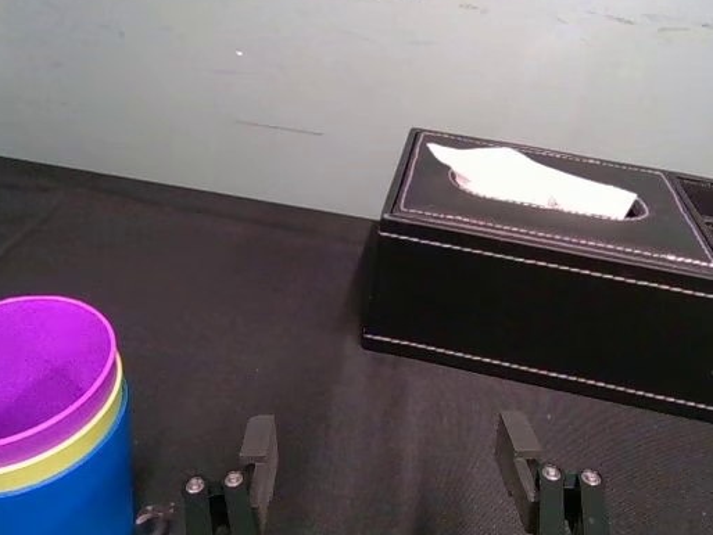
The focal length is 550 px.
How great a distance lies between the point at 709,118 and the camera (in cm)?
60.4

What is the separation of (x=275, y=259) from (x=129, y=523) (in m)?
0.211

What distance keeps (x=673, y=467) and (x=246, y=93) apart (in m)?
0.605

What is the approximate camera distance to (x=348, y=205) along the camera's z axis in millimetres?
761

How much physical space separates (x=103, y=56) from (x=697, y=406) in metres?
0.743

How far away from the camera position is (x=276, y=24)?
636mm

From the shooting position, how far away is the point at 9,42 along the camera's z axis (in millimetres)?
714

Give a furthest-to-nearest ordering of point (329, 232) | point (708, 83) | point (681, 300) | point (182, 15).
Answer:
1. point (182, 15)
2. point (708, 83)
3. point (329, 232)
4. point (681, 300)

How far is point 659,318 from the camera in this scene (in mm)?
279

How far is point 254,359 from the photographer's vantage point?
32.2cm

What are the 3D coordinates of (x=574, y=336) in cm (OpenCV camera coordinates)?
(11.9, 3.7, 29.8)

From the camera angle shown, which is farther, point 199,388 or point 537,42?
point 537,42

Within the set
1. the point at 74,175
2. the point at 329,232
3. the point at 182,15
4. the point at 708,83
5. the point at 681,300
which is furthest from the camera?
the point at 182,15

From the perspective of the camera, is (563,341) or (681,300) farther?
(563,341)

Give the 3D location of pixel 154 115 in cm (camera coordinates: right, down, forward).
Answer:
(-27.5, -20.7, 73.6)

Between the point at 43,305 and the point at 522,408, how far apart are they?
9.71 inches

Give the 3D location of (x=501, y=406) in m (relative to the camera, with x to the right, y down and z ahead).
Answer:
(0.082, 0.079, 0.312)

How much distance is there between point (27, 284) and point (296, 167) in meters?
0.435

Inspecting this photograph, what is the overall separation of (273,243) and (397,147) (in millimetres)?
331

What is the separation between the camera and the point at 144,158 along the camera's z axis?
2.553ft

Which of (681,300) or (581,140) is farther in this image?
(581,140)

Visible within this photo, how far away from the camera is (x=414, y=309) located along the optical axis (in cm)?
31.1

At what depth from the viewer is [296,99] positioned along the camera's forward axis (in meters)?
0.685
